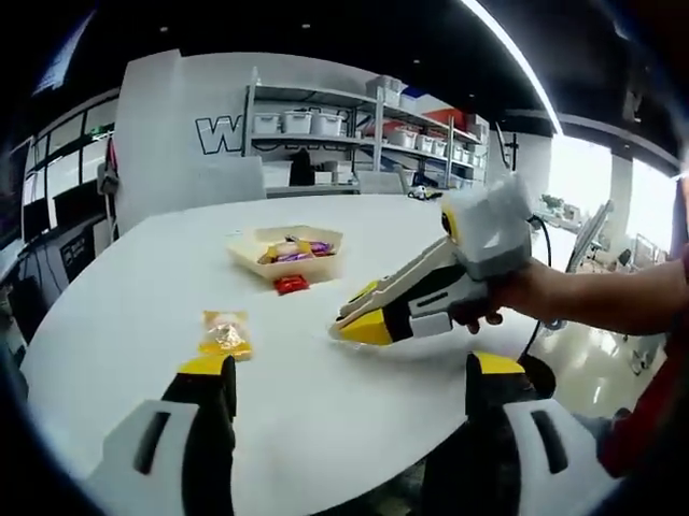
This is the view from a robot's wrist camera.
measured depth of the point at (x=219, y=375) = 7.7 cm
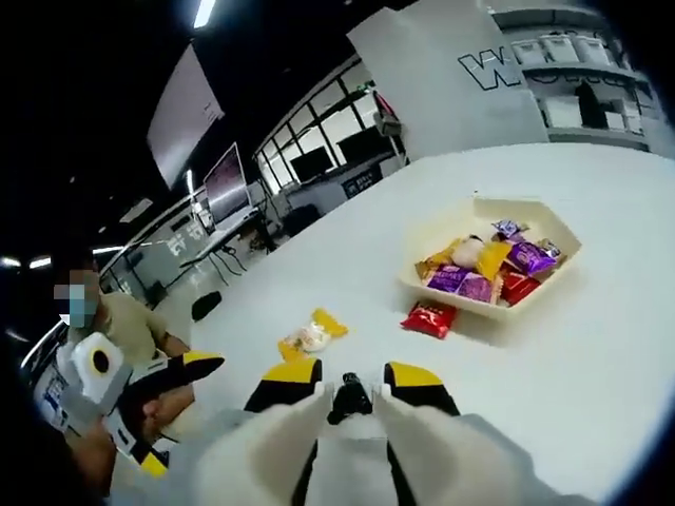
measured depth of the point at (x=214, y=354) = 19.4 cm
